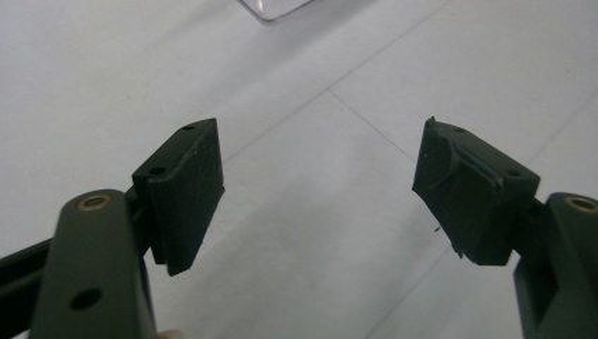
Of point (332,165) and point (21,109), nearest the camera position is point (332,165).
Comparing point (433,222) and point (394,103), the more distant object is point (394,103).
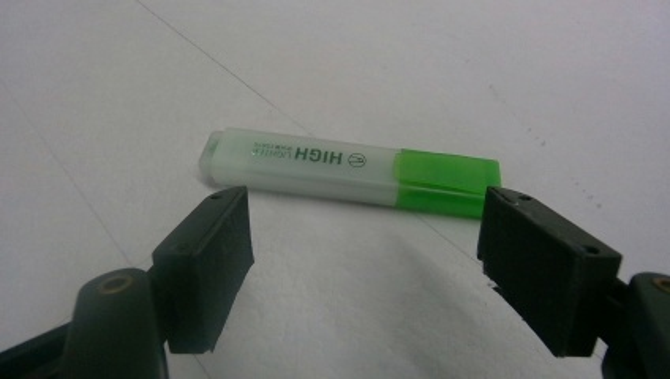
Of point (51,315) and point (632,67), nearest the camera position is point (51,315).
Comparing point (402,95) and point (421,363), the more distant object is point (402,95).
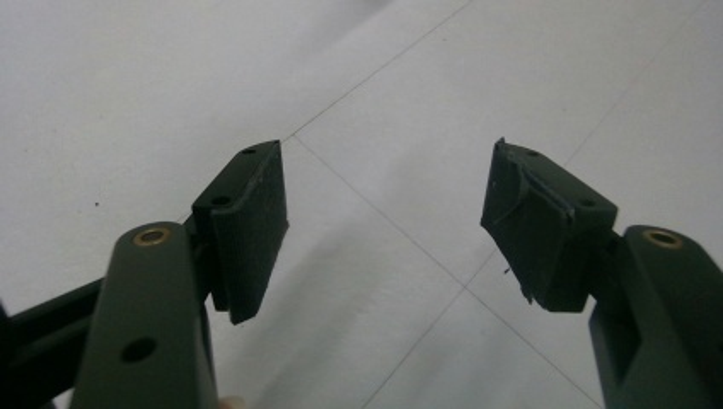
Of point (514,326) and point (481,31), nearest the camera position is point (514,326).
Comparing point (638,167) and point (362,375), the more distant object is point (638,167).
